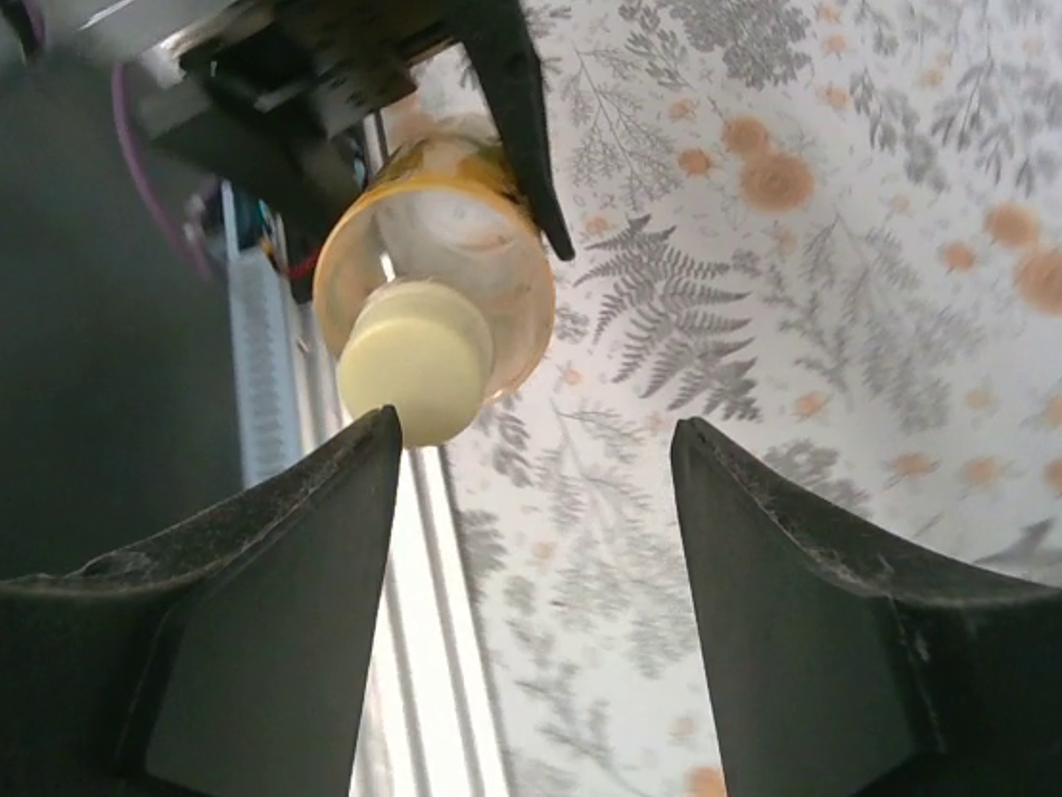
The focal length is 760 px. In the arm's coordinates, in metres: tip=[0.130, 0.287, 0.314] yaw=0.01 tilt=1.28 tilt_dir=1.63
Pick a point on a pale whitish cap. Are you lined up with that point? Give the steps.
Pale whitish cap: pixel (416, 357)
Where the gripper would land, going straight down: (634, 581)
Error right in the picture ~ -0.022 m
Error up in the picture ~ 0.013 m
Picture right, in the arm's axes = (cos(yaw), sin(yaw)) = (cos(0.01), sin(0.01)) = (1.000, 0.010)
Picture up, in the arm's axes = (-sin(yaw), cos(yaw)) = (-0.010, 1.000)
Move = error right * picture right + error up * picture up = -0.022 * (1.000, 0.010) + 0.013 * (-0.010, 1.000) = (-0.022, 0.013) m
New position = tip + move = (0.130, 0.287) + (-0.022, 0.013) = (0.108, 0.300) m
Length of the move = sqrt((-0.022)**2 + 0.013**2) = 0.026 m
Lined up (within 0.02 m)? 0.026 >= 0.02, so no
